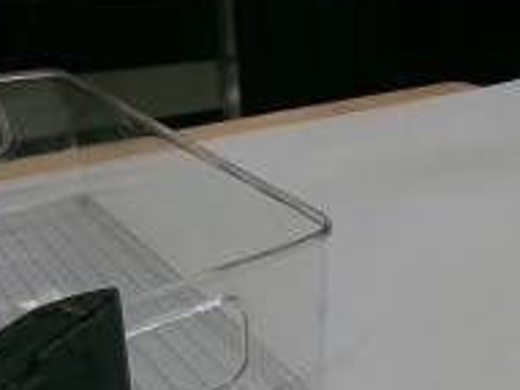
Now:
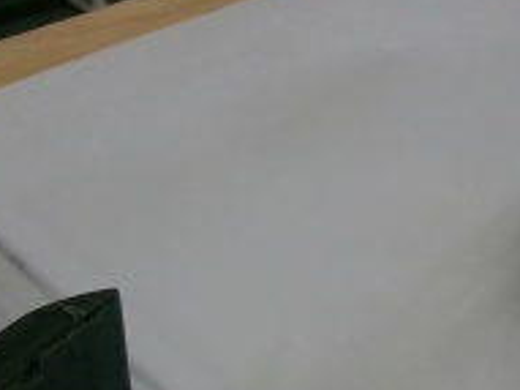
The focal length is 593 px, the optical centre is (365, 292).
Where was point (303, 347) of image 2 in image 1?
[417, 311]
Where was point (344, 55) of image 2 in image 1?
[458, 142]
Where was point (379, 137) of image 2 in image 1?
[489, 190]
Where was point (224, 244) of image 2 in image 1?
[350, 242]
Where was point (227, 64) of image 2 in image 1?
[358, 142]
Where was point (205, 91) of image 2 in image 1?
[339, 156]
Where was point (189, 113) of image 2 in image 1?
[325, 167]
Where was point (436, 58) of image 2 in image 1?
out of view
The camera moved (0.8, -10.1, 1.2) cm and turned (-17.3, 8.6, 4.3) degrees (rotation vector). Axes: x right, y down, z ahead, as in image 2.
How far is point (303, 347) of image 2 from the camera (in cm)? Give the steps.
In image 1: (417, 311)
Lens distortion: small
Without the rotation = (417, 311) rotated by (17.3, -8.6, -4.3) degrees = (322, 127)
Shift in y = 127 − 347 = -220 px
Pixels from centre = 127 − 292 = -165 px
Depth = (focal length × move down − pixels from centre × move ahead) ÷ shift = (593 × (-10.1) − (-165) × 1.2) ÷ (-220) = (-5989.3 − (-198)) ÷ (-220) = -5791.3 ÷ (-220) = 26.3 cm
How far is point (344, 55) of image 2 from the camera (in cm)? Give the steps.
In image 1: (458, 142)
Lens distortion: small
Without the rotation = (458, 142) rotated by (17.3, -8.6, -4.3) degrees = (354, -72)
Shift in y = -72 − 55 = -127 px
Pixels from centre = -72 − 292 = -364 px
Depth = (focal length × move down − pixels from centre × move ahead) ÷ shift = (593 × (-10.1) − (-364) × 1.2) ÷ (-127) = (-5989.3 − (-436.8)) ÷ (-127) = -5552.5 ÷ (-127) = 43.7 cm
